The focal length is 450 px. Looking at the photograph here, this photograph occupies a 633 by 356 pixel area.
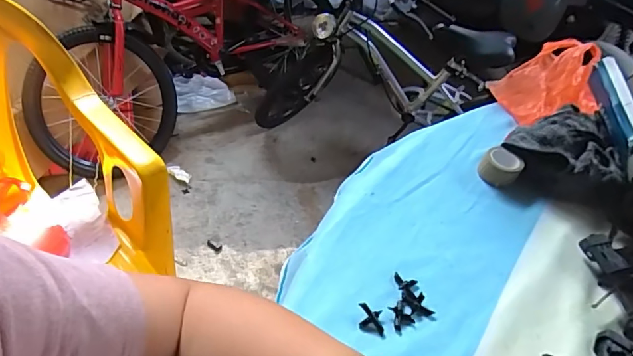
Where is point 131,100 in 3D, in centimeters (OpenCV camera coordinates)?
(-65.7, -27.4, 151.6)

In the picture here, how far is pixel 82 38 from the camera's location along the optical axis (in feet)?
4.62

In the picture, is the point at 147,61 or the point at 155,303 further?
the point at 147,61

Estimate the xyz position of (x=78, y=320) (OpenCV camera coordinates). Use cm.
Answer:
(-13.2, 7.9, 23.8)

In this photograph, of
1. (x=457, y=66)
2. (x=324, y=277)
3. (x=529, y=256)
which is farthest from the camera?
(x=457, y=66)

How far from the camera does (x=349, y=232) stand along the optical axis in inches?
17.36

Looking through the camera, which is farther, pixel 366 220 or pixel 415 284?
pixel 366 220

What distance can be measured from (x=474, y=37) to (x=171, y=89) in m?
1.05

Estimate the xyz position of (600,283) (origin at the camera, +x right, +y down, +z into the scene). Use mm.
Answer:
(246, 92, 446)

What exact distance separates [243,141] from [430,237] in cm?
139.3

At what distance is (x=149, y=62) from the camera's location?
1589 mm

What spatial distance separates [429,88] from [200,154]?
2.798 ft

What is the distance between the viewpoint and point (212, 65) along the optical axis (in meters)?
1.79

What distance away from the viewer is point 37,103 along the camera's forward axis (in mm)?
1329

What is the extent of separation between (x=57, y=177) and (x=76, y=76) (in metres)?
0.73

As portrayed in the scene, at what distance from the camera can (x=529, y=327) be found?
1.314 feet

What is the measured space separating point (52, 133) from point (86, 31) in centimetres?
35.6

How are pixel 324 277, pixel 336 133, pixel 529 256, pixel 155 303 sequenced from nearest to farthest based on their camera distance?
pixel 155 303 → pixel 324 277 → pixel 529 256 → pixel 336 133

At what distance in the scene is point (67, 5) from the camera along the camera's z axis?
1439 mm

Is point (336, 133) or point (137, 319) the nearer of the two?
point (137, 319)

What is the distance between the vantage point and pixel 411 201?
1.586 ft

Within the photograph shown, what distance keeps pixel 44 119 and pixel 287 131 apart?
3.143 ft

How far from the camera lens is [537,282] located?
0.43m
